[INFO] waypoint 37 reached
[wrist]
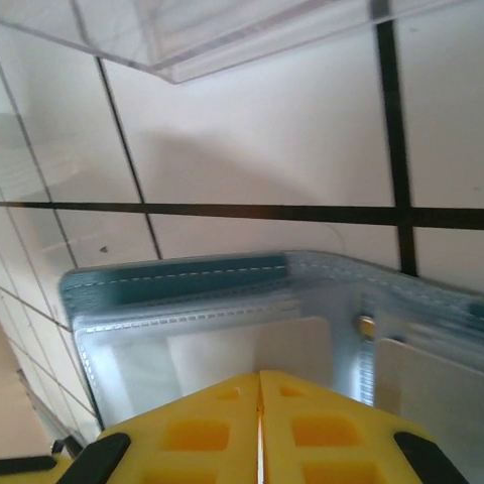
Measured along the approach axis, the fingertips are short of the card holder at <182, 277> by 0.3 inches.
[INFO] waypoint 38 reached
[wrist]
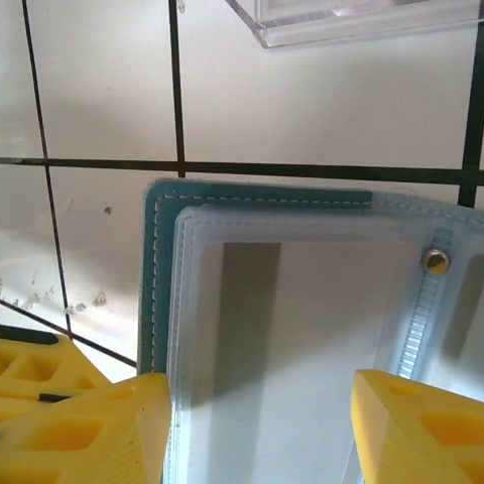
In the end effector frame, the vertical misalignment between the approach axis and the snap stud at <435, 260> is 0.9 inches up.
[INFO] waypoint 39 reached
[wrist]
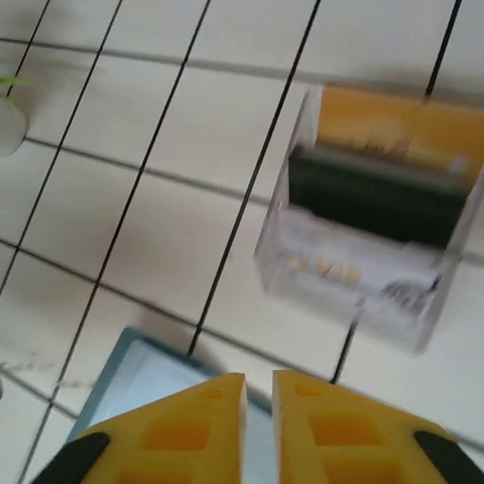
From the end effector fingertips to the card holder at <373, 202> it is 5.6 inches.
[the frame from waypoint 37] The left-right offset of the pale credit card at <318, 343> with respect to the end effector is 0.5 inches to the right.
